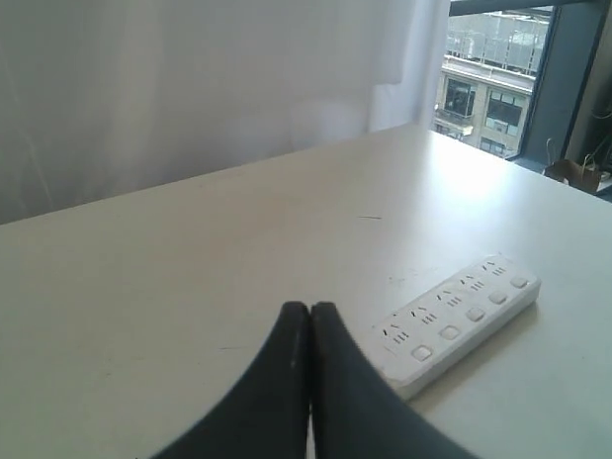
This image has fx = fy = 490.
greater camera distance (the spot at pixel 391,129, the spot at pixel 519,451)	The spot at pixel 391,129
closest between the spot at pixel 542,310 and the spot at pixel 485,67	The spot at pixel 542,310
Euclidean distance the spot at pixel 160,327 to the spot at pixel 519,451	35 centimeters
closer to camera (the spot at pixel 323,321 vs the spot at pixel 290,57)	The spot at pixel 323,321
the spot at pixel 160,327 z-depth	52 centimeters
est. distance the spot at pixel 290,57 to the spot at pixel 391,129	32 centimeters
